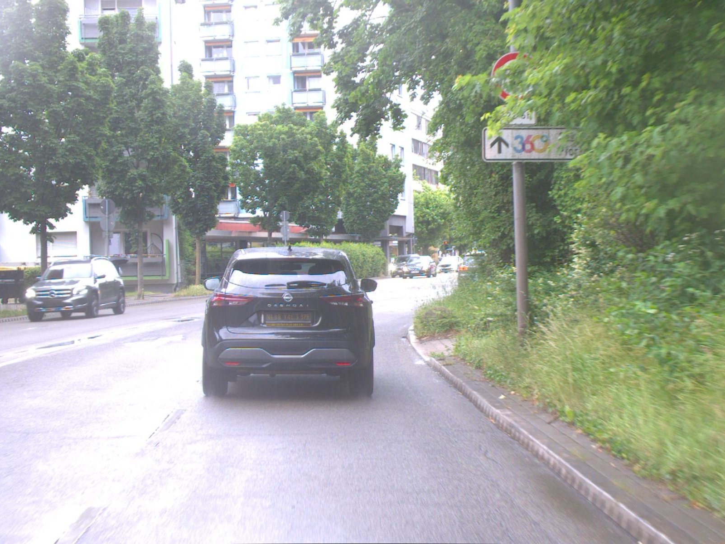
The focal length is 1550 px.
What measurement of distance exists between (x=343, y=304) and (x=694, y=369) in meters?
5.03

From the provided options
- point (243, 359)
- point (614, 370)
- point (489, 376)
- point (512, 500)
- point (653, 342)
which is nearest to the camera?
point (512, 500)

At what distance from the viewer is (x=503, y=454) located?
12.4m

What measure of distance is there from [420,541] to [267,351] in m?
6.96

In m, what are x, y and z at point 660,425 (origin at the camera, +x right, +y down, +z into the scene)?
(2.05, 1.05, 10.67)

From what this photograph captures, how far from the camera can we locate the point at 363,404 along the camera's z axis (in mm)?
15572

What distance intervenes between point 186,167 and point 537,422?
49.7 meters

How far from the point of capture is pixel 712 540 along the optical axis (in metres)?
7.96

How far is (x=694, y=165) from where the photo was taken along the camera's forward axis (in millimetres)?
13462

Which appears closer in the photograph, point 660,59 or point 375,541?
point 375,541

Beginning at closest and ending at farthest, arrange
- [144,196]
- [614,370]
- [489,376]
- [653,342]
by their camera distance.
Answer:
[653,342] → [614,370] → [489,376] → [144,196]

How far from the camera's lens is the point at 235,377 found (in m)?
15.4

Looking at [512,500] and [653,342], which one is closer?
[512,500]

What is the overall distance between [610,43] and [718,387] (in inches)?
248

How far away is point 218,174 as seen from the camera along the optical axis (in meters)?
68.9

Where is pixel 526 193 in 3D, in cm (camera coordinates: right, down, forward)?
(294, -139, 2772)

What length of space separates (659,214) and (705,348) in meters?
3.00

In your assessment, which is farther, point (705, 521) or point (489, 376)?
point (489, 376)

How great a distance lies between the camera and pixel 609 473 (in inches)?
417

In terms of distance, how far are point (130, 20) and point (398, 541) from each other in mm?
67956

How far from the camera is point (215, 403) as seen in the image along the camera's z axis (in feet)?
50.7

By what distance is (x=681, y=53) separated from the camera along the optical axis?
14.0 m

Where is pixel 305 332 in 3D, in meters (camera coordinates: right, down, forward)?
(-0.56, 0.60, 15.46)
